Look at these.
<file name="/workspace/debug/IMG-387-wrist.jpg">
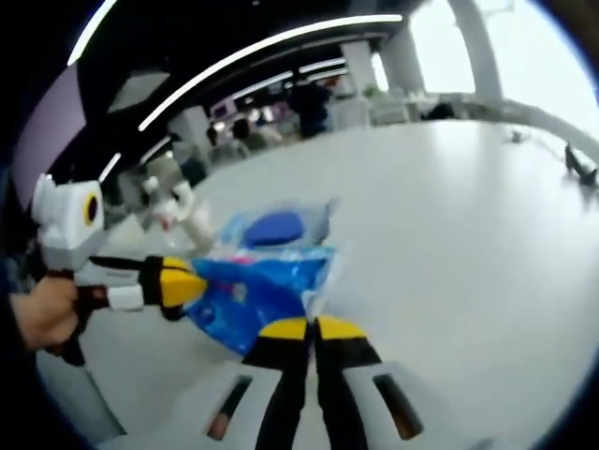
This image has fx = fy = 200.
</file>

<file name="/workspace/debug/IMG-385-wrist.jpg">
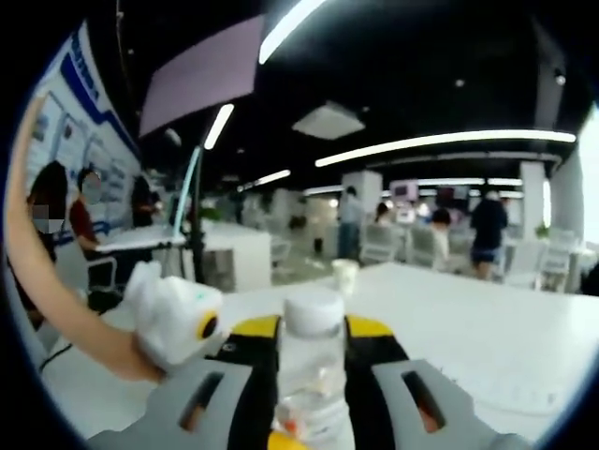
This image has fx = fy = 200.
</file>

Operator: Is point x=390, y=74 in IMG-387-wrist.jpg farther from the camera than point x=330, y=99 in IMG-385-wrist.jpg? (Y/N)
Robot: Y
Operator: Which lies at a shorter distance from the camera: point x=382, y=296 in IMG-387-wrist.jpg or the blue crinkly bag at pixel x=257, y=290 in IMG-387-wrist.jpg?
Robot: the blue crinkly bag at pixel x=257, y=290 in IMG-387-wrist.jpg
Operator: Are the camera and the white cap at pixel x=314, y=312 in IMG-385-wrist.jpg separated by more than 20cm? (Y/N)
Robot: N
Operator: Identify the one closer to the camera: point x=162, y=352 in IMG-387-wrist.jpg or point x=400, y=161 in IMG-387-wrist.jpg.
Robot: point x=162, y=352 in IMG-387-wrist.jpg
